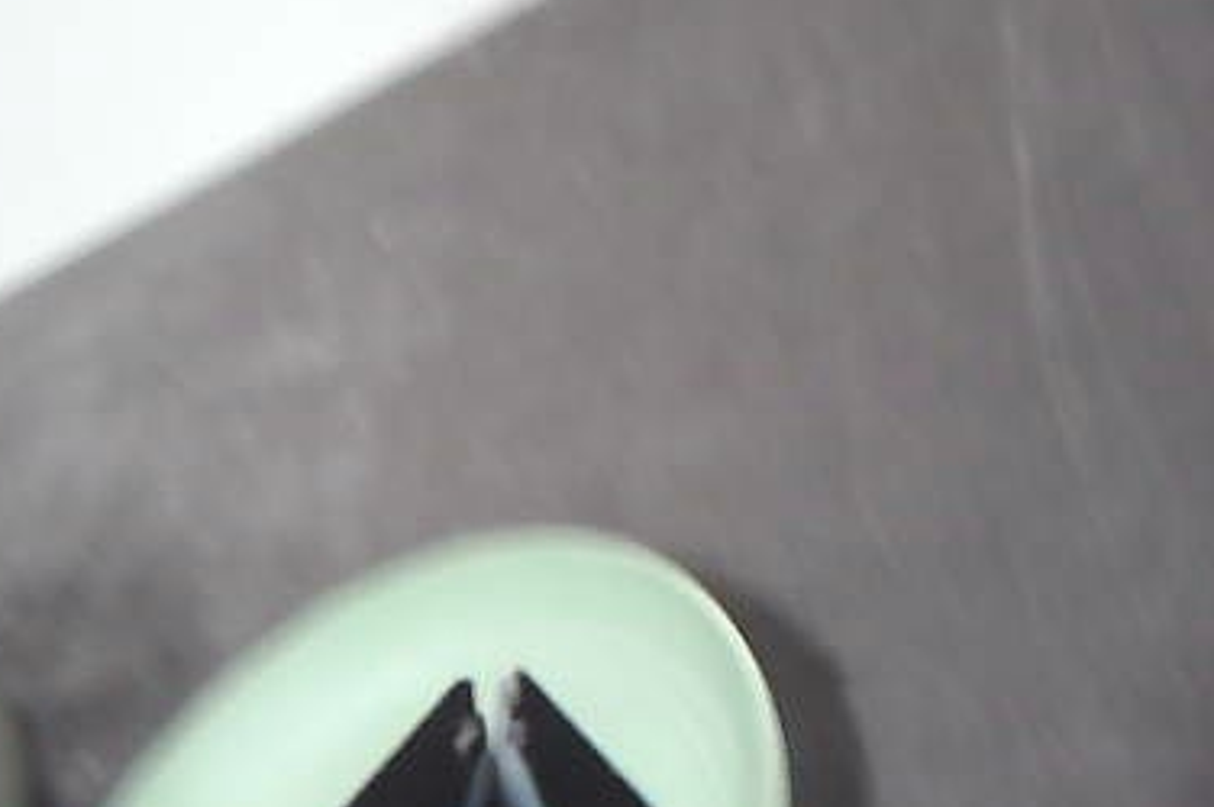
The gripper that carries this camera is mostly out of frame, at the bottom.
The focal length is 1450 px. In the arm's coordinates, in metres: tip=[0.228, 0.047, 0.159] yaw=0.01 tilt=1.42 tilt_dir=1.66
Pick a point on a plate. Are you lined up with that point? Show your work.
Plate: pixel (663, 669)
Going straight down, the gripper lands: below the image
Gap right in the image ≈ -0.026 m
Gap up in the image ≈ 0.170 m
Image right, in the arm's axes = (cos(yaw), sin(yaw)) = (cos(0.01), sin(0.01)) = (1.000, 0.010)
Image up, in the arm's axes = (-sin(yaw), cos(yaw)) = (-0.010, 1.000)
Move = gap right × image right + gap up × image up = -0.026 × (1.000, 0.010) + 0.170 × (-0.010, 1.000) = (-0.028, 0.170) m
Target = tip + move = (0.228, 0.047) + (-0.028, 0.170) = (0.200, 0.217) m
Distance to move = √((-0.028)² + 0.170²) = 0.172 m
Lined up (within 0.02 m)? 0.172 ≥ 0.02, so no
